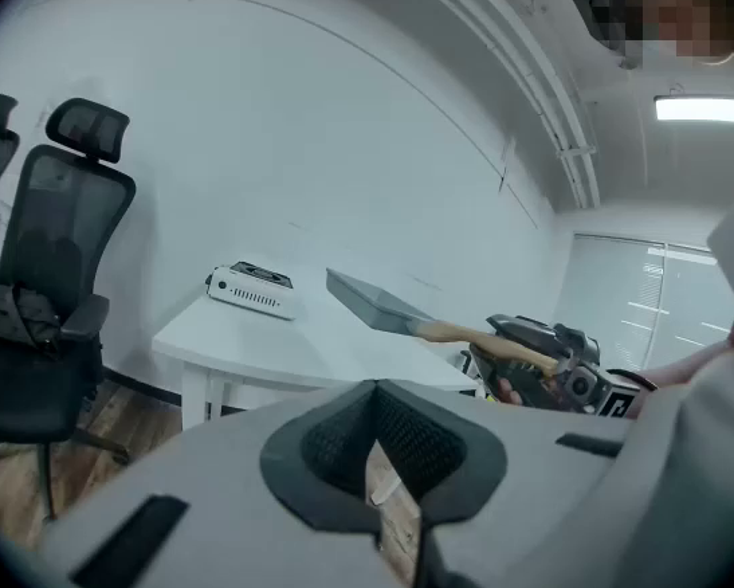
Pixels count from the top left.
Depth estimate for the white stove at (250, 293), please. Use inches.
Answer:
21.1 inches
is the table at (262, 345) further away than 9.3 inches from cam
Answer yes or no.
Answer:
Yes
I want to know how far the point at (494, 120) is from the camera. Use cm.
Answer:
120.7 centimeters
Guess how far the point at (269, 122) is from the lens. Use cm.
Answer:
68.1 centimeters
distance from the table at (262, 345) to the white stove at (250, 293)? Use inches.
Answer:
7.9 inches
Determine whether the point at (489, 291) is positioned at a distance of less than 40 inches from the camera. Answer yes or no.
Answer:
No
